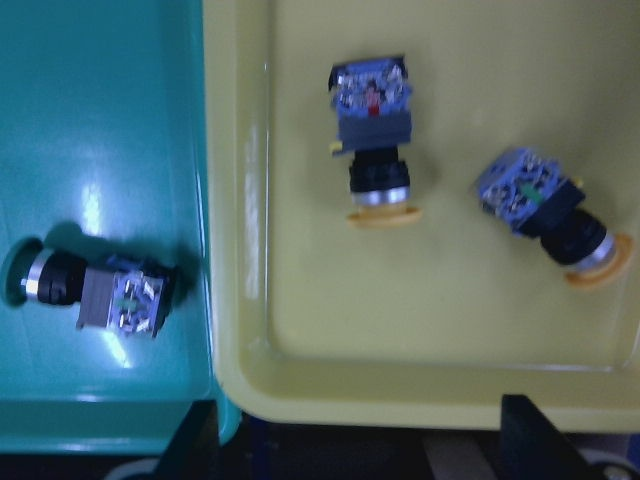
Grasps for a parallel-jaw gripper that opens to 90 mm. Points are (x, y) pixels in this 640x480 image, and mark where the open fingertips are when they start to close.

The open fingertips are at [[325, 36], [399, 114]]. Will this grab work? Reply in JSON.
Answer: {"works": false, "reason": "finger_hits_object"}

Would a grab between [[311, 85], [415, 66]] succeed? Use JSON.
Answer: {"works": true}

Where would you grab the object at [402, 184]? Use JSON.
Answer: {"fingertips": [[310, 154], [425, 136]]}

